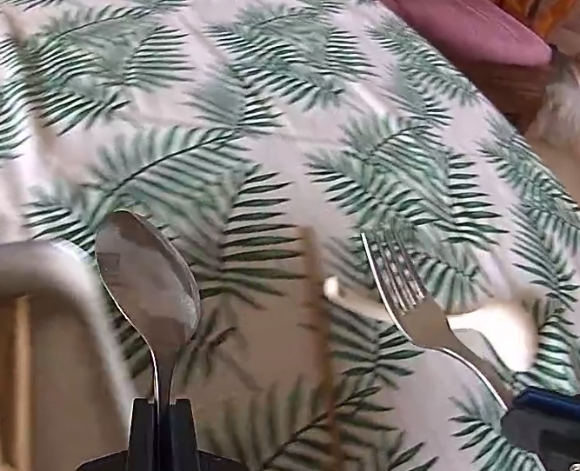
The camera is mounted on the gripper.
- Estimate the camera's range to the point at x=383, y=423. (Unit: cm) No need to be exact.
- ~28cm
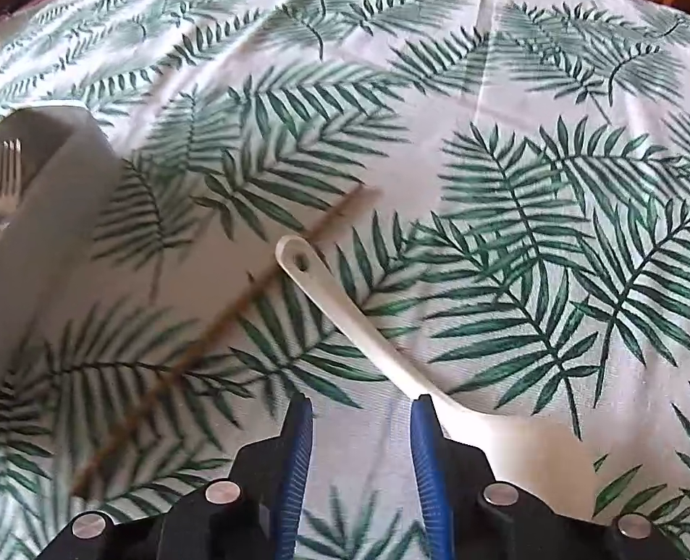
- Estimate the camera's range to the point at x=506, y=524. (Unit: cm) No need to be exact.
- ~7cm
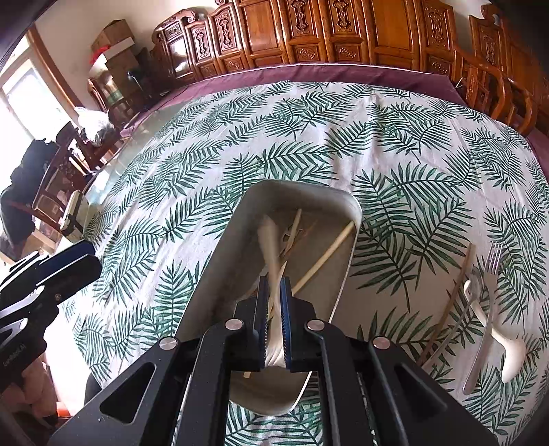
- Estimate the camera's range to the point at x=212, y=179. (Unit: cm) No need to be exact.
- ~33cm
